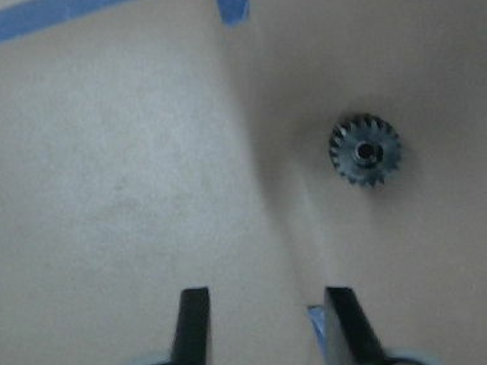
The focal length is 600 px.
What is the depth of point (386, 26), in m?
0.183
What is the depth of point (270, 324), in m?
0.212
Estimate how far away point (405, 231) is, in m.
0.199
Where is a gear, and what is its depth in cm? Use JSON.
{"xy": [364, 144], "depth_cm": 18.9}
